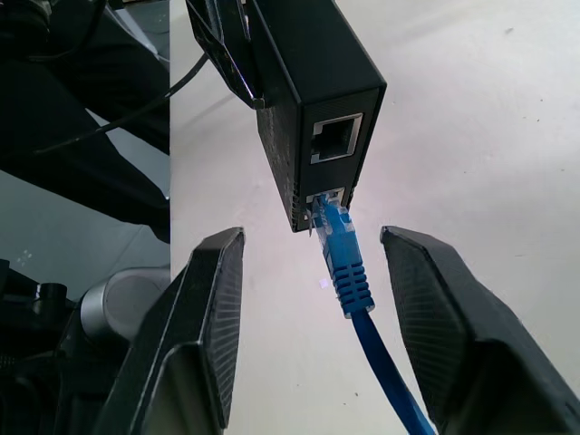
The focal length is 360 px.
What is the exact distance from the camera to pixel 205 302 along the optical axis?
66 mm

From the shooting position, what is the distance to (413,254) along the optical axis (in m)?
0.083

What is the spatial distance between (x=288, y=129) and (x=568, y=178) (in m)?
0.162

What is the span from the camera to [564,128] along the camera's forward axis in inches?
7.15

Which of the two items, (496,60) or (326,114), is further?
(496,60)

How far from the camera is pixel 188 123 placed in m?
0.283

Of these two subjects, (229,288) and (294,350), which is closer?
(229,288)

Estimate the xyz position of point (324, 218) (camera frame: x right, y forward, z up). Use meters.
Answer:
(0.011, 0.097, 0.000)

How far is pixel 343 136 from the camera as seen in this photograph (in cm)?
8.5

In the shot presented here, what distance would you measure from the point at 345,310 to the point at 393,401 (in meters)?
0.021

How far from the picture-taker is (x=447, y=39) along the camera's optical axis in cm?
23.5

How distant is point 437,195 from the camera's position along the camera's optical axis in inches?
7.45

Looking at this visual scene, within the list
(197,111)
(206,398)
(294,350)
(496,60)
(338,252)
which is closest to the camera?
(206,398)

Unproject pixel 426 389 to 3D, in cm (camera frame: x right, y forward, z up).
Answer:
(3.0, 7.6, -3.7)

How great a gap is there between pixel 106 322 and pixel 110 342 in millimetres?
22

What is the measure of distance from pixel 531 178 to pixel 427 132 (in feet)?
0.195

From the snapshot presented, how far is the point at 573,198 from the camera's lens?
16.7 cm

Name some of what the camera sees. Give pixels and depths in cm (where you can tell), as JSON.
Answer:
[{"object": "cable", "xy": [349, 276]}, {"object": "box", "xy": [308, 101], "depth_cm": 7.4}]
